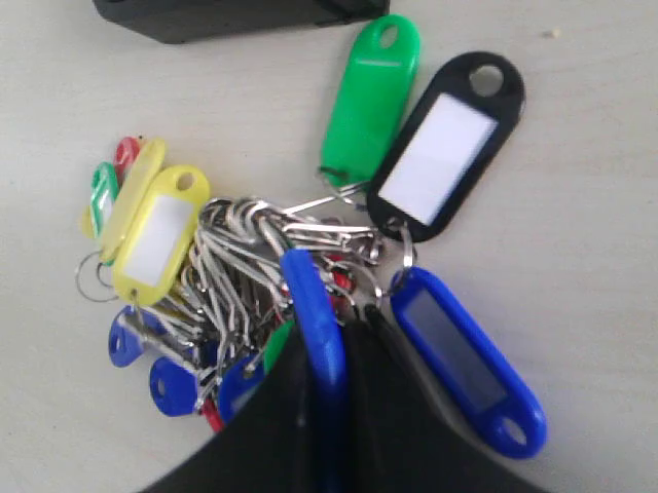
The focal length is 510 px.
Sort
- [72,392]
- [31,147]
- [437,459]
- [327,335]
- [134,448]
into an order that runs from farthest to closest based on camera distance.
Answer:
[31,147], [72,392], [134,448], [327,335], [437,459]

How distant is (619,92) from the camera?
10.7 cm

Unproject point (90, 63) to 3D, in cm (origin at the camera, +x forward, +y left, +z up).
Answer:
(23.5, 10.9, 7.4)

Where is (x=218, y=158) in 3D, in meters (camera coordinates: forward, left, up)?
(0.180, 0.039, 0.023)

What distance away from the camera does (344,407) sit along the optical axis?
0.279 feet

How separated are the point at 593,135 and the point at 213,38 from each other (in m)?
0.134

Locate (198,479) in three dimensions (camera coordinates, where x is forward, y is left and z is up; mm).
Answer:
(60, 15, -30)

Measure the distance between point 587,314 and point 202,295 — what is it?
0.331ft

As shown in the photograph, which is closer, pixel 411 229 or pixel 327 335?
pixel 327 335

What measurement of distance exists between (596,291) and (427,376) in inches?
1.73

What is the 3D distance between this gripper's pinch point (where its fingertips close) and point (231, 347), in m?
0.031

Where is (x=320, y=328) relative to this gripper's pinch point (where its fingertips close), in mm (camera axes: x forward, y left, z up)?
(-28, 1, 13)

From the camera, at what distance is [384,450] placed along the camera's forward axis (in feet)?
0.224

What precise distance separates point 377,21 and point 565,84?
52 millimetres

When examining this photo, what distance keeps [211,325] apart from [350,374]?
2.83 inches

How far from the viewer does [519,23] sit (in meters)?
0.120

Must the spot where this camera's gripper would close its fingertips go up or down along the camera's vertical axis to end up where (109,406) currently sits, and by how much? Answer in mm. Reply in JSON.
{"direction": "down", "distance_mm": 43}

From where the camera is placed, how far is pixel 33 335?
25.2 centimetres

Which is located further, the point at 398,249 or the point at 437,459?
the point at 398,249

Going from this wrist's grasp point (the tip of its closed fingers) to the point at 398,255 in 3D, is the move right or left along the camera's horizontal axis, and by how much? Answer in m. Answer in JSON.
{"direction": "right", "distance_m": 0.019}

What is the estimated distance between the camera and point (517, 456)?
0.365 ft

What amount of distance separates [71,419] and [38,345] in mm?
44

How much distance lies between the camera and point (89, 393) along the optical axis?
0.219 meters

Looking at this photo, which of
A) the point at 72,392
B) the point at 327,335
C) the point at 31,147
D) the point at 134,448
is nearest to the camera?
the point at 327,335

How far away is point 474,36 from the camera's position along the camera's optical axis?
12.6 cm

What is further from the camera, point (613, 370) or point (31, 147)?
point (31, 147)

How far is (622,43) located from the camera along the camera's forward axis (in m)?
0.107
